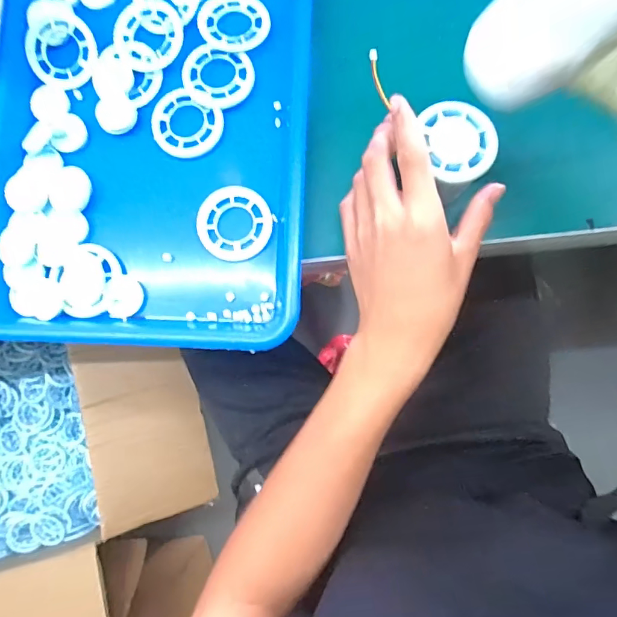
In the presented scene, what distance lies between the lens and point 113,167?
360 millimetres

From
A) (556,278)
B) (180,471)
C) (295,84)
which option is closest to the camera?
(295,84)

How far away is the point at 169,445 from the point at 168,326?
1.418 ft

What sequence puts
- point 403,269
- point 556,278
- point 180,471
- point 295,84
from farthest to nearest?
point 556,278
point 180,471
point 295,84
point 403,269

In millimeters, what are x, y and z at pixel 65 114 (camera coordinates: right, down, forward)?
(-203, -163, 366)

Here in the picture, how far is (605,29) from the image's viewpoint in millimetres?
211

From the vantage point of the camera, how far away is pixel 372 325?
29.7cm

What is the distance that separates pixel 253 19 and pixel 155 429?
579 mm

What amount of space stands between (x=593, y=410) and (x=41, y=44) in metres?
1.259

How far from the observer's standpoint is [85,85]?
0.370 meters

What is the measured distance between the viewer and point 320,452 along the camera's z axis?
303mm

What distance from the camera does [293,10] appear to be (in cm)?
35.4

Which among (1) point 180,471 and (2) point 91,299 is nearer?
(2) point 91,299

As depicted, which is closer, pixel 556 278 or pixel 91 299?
pixel 91 299

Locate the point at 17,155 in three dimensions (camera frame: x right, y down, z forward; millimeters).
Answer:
(-238, -125, 357)

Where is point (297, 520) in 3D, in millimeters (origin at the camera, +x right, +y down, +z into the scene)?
(-8, 149, 307)

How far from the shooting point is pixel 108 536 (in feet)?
2.118

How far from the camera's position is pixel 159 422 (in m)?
0.699

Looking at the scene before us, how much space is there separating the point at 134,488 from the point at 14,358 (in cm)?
34.5

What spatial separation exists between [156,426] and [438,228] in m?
0.581

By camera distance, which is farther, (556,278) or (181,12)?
(556,278)

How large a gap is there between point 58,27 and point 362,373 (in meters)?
0.377

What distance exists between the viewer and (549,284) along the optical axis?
3.583 ft
